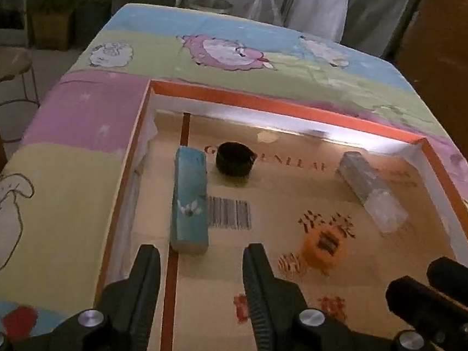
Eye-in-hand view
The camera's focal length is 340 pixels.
**Question:** Can you estimate how wide the light blue box actually is?
**Answer:** About 2.2 cm, judging by the image.

**Question:** Depth estimate for the cartoon-print cloth, please.
**Answer:** That's 26.3 cm.

**Question:** Find the distance between the light blue box and the camera.
**Answer:** 21.7 cm or so.

